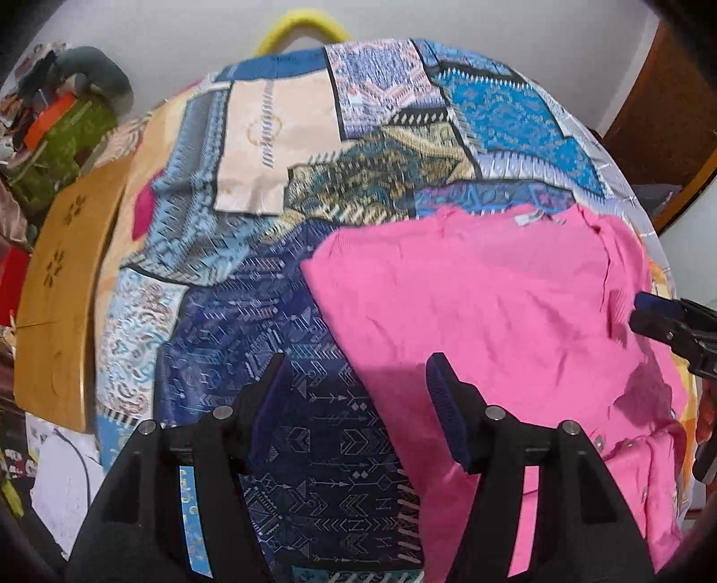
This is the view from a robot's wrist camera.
Where in the image do you see the patchwork bedspread, and how far from the camera (in inches)? Answer: column 277, row 188, 12.2 inches
